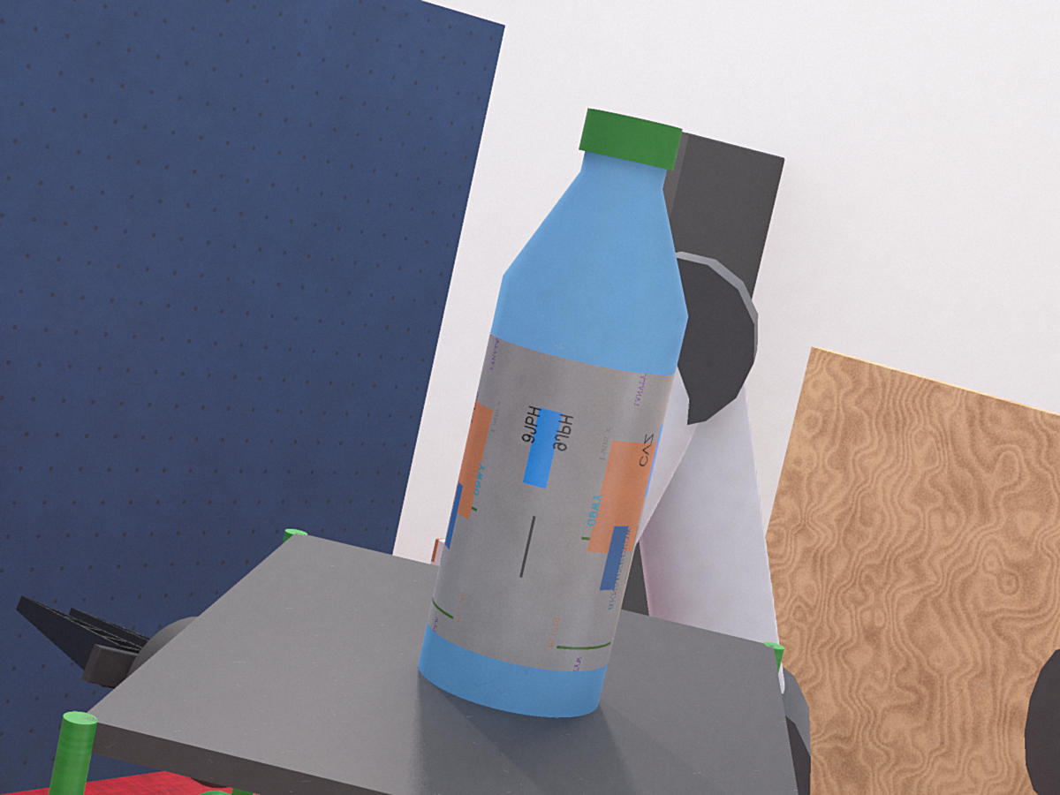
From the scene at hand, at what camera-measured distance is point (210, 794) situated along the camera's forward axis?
43.24 inches

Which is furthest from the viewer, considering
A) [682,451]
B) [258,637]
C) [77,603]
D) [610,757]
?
[77,603]

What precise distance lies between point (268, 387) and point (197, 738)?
1136 mm

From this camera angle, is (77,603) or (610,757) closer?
(610,757)

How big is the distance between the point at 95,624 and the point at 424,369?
750mm

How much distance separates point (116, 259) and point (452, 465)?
308.7 centimetres

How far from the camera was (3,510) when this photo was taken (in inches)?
56.01

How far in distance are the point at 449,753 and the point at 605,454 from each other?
4.01 inches

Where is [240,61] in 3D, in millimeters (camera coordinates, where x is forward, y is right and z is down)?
(1483, -237, -275)

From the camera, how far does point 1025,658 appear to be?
1.554 metres

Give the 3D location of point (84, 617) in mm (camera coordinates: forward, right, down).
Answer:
(1020, -251, 124)

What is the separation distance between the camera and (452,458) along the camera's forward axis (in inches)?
177.65

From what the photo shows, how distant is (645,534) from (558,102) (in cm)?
349.5

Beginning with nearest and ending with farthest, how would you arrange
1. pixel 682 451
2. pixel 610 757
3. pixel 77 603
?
1. pixel 610 757
2. pixel 682 451
3. pixel 77 603

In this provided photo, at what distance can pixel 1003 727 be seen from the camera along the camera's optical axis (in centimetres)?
156.4

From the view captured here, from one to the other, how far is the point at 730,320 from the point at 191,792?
0.531 metres

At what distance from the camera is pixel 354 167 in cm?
160.3

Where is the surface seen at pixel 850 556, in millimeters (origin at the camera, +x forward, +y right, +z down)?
(1670, 295, 146)

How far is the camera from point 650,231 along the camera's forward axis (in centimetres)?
54.5

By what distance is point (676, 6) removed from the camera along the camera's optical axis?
4.196m

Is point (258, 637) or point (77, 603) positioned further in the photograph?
point (77, 603)

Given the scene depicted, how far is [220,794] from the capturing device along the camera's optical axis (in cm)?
109.9

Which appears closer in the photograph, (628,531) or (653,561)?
(628,531)
